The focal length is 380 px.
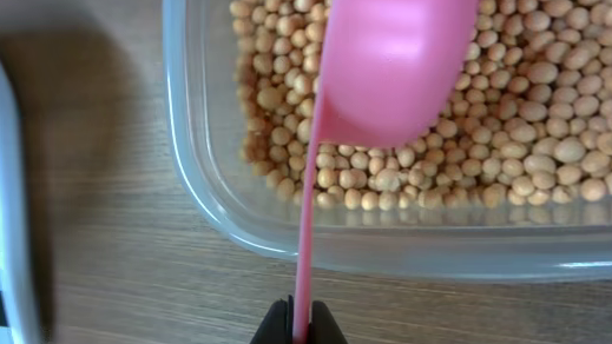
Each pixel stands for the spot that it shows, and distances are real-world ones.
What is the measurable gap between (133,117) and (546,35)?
19.5 centimetres

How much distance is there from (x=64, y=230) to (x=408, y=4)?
23.3 centimetres

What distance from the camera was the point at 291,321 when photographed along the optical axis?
80 millimetres

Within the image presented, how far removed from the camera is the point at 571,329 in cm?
14.7

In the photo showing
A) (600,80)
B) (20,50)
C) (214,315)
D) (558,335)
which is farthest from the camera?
(20,50)

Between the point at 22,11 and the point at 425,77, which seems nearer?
the point at 425,77

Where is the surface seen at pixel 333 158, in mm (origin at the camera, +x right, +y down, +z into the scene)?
(10, -5, 140)

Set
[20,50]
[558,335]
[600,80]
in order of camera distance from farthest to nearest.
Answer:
1. [20,50]
2. [558,335]
3. [600,80]

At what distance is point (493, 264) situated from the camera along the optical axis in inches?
3.56

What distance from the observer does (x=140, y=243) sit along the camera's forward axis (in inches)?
8.33

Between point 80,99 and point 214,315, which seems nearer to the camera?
point 214,315

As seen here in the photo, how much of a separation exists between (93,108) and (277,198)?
0.154 m

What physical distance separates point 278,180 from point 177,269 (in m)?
0.104

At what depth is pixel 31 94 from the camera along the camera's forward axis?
0.779 feet

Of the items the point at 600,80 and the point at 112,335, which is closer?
the point at 600,80

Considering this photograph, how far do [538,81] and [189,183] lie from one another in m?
0.115

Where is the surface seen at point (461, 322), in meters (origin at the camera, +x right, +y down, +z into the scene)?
(0.065, 0.063, 0.159)

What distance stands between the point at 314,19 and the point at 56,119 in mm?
183

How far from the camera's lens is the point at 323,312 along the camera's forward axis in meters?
0.084

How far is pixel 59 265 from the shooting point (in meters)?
0.232

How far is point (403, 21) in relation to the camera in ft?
0.318

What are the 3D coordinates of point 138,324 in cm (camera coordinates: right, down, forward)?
(-9.5, 8.7, 21.3)

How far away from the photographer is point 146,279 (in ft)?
0.692
